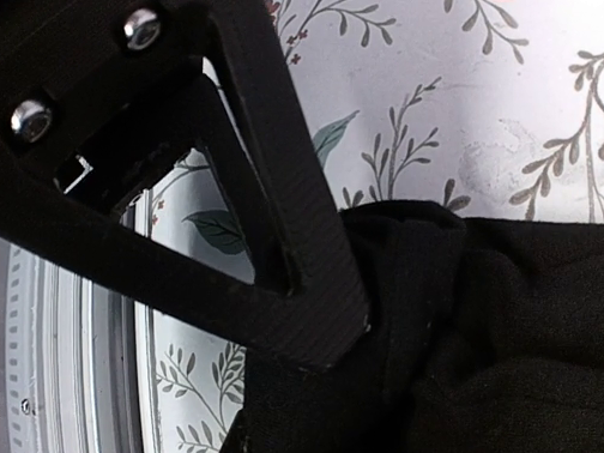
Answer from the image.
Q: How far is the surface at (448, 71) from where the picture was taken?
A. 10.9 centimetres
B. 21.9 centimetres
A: A
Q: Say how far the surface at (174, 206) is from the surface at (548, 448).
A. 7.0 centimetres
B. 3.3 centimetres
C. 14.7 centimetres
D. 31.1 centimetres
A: C
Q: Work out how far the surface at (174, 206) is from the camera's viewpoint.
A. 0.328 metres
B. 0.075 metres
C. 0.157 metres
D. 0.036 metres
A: C
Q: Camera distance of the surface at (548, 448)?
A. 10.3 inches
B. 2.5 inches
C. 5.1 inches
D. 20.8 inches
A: B
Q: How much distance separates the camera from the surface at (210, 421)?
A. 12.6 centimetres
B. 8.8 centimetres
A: A
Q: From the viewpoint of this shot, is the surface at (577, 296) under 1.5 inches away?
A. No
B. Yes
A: A
